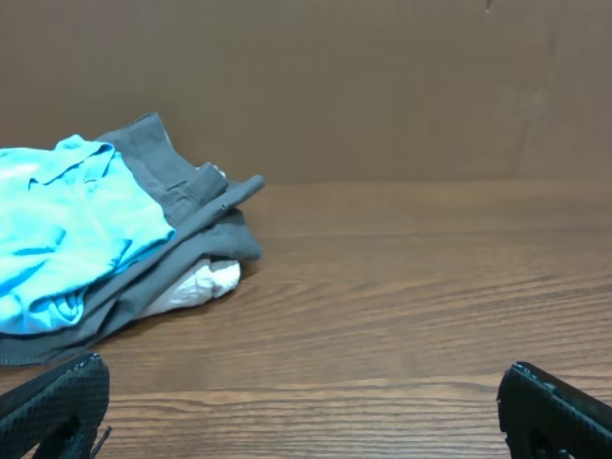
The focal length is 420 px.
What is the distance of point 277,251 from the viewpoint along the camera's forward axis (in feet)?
1.490

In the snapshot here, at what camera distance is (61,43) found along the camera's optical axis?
495 mm

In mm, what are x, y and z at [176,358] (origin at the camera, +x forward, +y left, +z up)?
(322, 101, -101)

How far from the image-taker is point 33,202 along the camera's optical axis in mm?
350

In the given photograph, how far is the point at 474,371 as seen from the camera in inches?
12.32

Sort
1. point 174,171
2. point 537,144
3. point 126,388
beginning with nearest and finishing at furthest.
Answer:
point 126,388 < point 174,171 < point 537,144

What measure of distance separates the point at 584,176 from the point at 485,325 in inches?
17.33

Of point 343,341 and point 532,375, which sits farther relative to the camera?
point 343,341

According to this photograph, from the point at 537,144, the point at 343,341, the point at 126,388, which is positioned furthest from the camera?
the point at 537,144

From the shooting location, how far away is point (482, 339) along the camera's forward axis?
34.1 centimetres

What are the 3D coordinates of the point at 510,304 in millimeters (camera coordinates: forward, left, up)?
(382, -190, -69)

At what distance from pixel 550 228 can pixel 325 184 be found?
29.9 cm

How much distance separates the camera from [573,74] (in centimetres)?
56.3

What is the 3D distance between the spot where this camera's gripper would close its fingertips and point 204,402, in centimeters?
22.3

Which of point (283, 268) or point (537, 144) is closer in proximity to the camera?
point (283, 268)

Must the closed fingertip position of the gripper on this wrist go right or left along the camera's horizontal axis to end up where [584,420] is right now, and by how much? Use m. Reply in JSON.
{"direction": "right", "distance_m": 0.047}

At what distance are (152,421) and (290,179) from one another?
404mm

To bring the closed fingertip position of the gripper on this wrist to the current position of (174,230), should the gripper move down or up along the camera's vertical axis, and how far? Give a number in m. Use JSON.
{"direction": "up", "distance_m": 0.033}

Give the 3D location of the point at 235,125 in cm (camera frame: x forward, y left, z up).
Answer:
(56.6, 9.6, 14.2)

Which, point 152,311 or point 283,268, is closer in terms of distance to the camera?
point 152,311

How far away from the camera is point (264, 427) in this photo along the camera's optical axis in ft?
0.891

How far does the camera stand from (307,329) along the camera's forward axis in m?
0.352

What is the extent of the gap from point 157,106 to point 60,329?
1.105 feet

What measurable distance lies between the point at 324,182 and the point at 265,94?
0.503 feet

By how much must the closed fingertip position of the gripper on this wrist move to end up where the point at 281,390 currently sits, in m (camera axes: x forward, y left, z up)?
(0.202, 0.017, -0.082)

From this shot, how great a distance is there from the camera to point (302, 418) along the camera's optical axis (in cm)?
27.7

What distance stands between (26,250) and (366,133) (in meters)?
0.432
